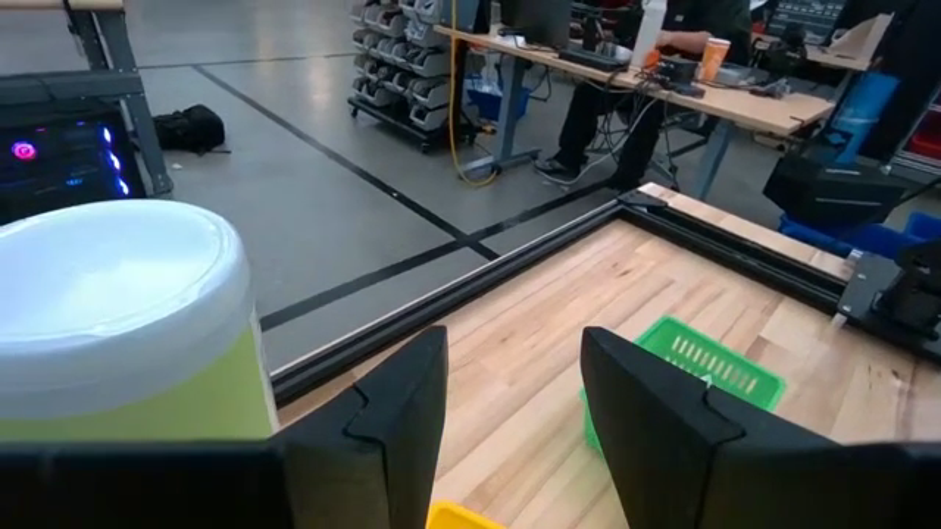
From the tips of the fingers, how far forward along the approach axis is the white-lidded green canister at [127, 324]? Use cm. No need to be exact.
5 cm
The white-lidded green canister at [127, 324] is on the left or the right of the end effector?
Left
